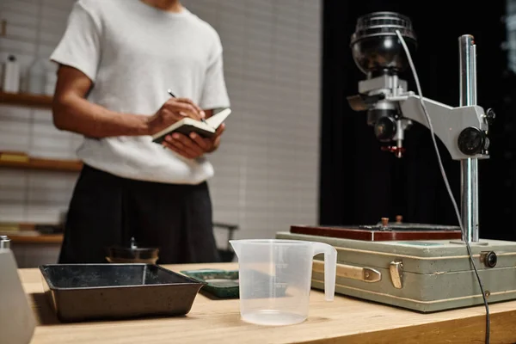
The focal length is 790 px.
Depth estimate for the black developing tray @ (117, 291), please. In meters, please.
1.362 meters

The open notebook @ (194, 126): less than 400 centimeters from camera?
yes

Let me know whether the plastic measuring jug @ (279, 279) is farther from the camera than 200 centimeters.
no

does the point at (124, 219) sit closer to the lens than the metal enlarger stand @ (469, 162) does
no

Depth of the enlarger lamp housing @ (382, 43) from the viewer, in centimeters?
180.7 centimeters

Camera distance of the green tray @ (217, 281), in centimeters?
170.6 centimeters

